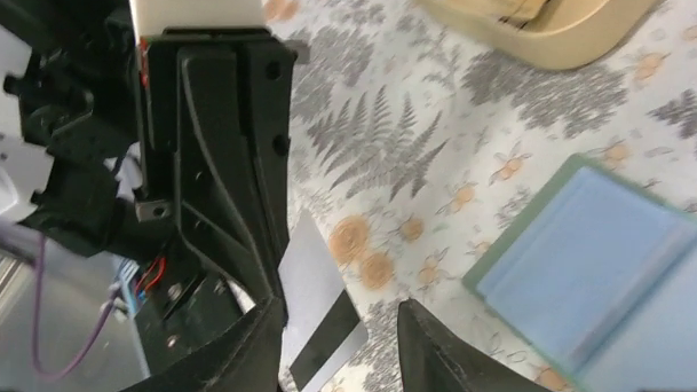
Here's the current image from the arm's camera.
Q1. Distance of the beige tray at 588,26 from the gripper fingertips? Give it in centimeters.
A1. 24.2cm

